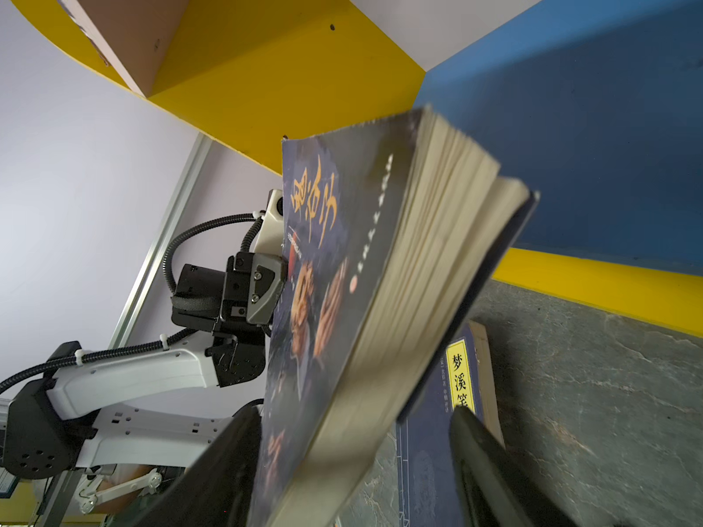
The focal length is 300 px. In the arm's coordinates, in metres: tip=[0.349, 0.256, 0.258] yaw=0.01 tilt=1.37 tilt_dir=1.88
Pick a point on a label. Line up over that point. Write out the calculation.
Label: pixel (462, 390)
Where the gripper would land: (647, 483)
Error right in the picture ~ -0.098 m
Error up in the picture ~ 0.078 m
Picture right, in the arm's axes = (cos(yaw), sin(yaw)) = (cos(0.01), sin(0.01)) = (1.000, 0.010)
Picture up, in the arm's axes = (-sin(yaw), cos(yaw)) = (-0.010, 1.000)
Move = error right * picture right + error up * picture up = -0.098 * (1.000, 0.010) + 0.078 * (-0.010, 1.000) = (-0.099, 0.077) m
New position = tip + move = (0.349, 0.256) + (-0.099, 0.077) = (0.250, 0.333) m
Distance to move = sqrt((-0.099)**2 + 0.077**2) = 0.125 m
Lined up to begin with (within 0.02 m)? 0.125 >= 0.02, so no
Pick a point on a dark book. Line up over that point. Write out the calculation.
Dark book: pixel (400, 200)
Where the gripper would land: (647, 483)
Error right in the picture ~ 0.059 m (measured parallel to the ground, though from here the point appears left of the landing spot)
Error up in the picture ~ 0.024 m
Picture right, in the arm's axes = (cos(yaw), sin(yaw)) = (cos(0.01), sin(0.01)) = (1.000, 0.010)
Picture up, in the arm's axes = (-sin(yaw), cos(yaw)) = (-0.010, 1.000)
Move = error right * picture right + error up * picture up = 0.059 * (1.000, 0.010) + 0.024 * (-0.010, 1.000) = (0.059, 0.025) m
New position = tip + move = (0.349, 0.256) + (0.059, 0.025) = (0.408, 0.281) m
Distance to move = sqrt(0.059**2 + 0.025**2) = 0.064 m
Lined up to begin with (within 0.02 m)? 0.064 >= 0.02, so no
